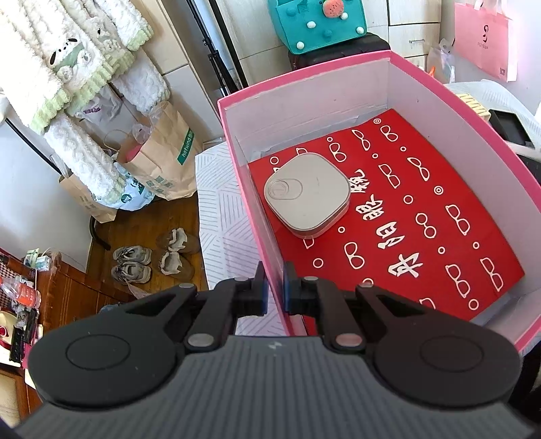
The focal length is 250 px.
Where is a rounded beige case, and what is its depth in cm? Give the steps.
Pixel: (306, 192)
Opposite edges: (280, 220), (337, 167)
Size in the image = √((337 − 280)² + (220 − 167)²) = 78 px
Actual size ≈ 7.7 cm
Depth = focal length × actual size / size in the image = 250 × 7.7 / 78 = 24.7 cm
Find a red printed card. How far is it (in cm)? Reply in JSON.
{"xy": [423, 220], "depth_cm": 20.8}
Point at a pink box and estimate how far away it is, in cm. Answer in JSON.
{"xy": [355, 73], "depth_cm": 24.2}
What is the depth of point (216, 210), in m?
0.275
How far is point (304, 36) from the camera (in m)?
0.672
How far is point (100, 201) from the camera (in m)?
0.860
